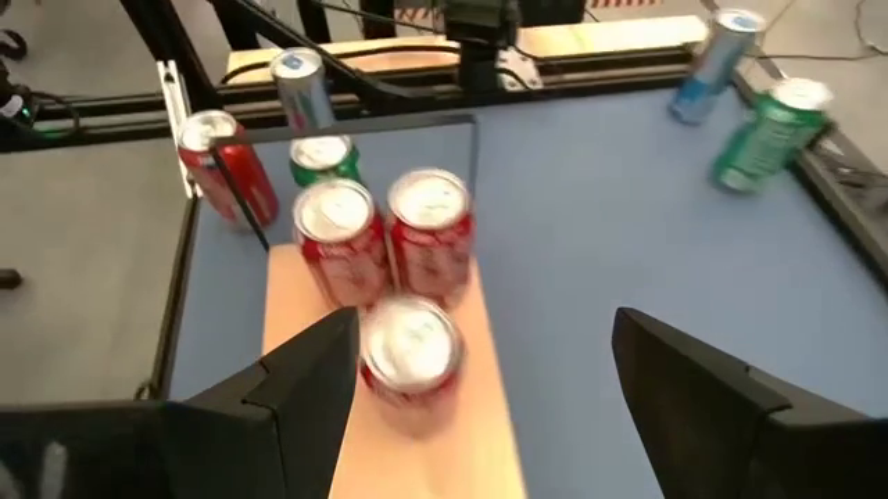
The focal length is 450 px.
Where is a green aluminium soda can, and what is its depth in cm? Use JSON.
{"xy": [787, 122], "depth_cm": 45.7}
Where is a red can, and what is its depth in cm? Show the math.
Pixel: (433, 221)
Edges: (392, 239), (473, 236)
Size in the image = sqrt((473 - 392)**2 + (239 - 236)**2) = 81 px
Real size ~ 5.9 cm
Depth = focal length * real size / size in the image = 450 * 5.9 / 81 = 32.8 cm
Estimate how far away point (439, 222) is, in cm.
30.9
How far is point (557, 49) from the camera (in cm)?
67.9
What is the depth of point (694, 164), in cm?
56.5
